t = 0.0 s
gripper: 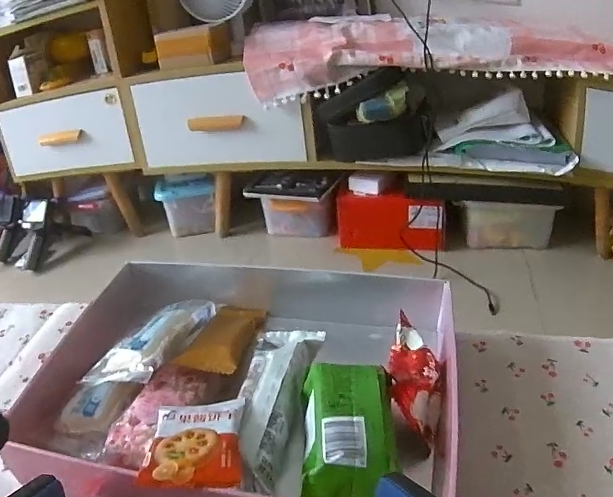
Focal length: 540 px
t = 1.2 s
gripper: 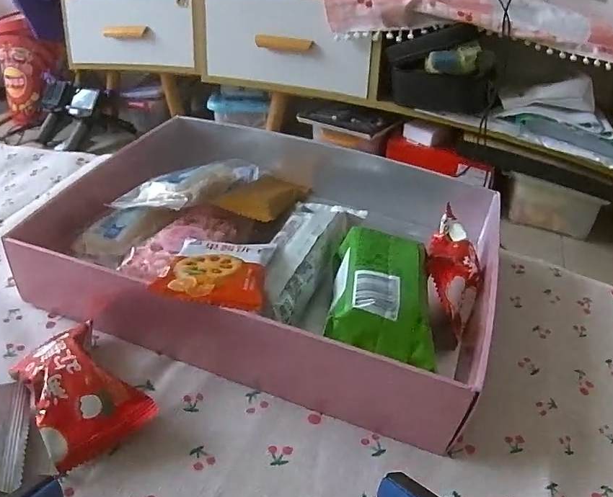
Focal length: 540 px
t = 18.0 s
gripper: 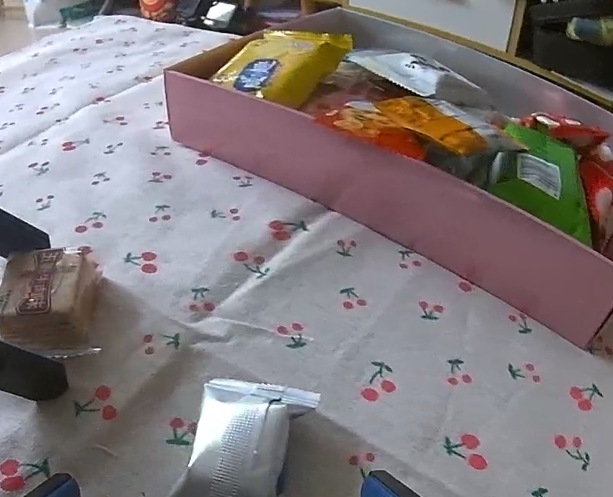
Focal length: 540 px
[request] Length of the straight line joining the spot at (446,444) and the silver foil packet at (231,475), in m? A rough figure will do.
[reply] 0.08 m.
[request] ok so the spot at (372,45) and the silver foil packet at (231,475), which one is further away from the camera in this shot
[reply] The spot at (372,45).
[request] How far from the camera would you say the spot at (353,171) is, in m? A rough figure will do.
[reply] 0.25 m.
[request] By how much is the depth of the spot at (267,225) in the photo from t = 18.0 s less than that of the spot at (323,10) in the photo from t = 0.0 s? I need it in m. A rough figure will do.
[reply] 0.93 m.
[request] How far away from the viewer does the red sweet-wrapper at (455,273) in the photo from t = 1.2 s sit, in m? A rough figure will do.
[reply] 0.29 m.
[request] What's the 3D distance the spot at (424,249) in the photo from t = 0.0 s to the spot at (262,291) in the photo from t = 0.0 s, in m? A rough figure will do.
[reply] 0.79 m.
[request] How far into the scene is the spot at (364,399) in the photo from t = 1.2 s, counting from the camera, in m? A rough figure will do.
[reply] 0.23 m.
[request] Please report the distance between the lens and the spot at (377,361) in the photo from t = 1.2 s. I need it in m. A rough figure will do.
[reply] 0.21 m.
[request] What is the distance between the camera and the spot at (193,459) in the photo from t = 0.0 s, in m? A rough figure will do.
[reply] 0.24 m.
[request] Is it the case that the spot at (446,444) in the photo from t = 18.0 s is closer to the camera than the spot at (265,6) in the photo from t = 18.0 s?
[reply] Yes.
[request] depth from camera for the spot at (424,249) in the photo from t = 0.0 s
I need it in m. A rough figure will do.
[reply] 1.14 m.
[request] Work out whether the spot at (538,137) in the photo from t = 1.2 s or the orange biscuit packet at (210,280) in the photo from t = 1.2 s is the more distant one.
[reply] The spot at (538,137) in the photo from t = 1.2 s.
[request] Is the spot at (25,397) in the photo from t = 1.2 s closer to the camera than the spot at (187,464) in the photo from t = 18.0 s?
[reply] No.
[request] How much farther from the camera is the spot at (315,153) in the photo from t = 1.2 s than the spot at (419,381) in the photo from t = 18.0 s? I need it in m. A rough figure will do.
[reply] 0.20 m.
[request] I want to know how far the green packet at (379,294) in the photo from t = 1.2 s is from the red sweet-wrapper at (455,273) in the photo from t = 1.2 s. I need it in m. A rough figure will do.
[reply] 0.07 m.
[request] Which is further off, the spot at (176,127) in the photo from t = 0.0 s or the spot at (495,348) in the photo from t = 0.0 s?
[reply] The spot at (176,127) in the photo from t = 0.0 s.
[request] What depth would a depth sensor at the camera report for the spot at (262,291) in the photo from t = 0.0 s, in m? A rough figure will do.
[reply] 0.41 m.
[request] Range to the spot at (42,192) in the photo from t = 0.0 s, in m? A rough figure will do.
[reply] 1.31 m.
